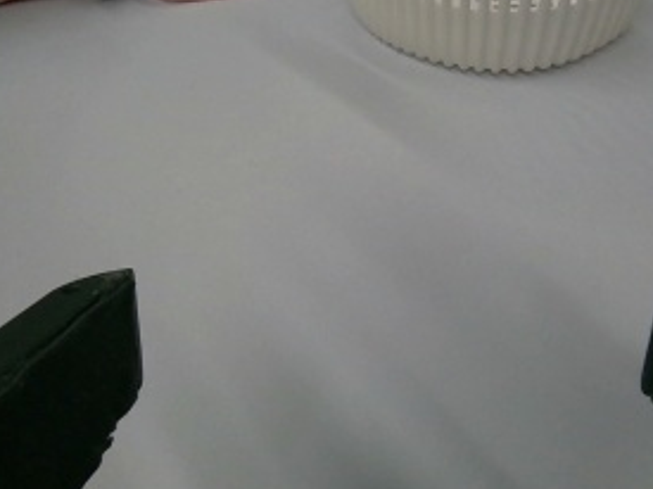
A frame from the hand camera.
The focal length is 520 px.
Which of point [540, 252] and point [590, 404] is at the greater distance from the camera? point [540, 252]
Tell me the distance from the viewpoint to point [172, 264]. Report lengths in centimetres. roughly 18.9 cm
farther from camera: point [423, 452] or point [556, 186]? point [556, 186]
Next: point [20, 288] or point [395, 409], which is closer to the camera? point [395, 409]
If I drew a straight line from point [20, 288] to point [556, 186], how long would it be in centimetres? roughly 20.1 cm
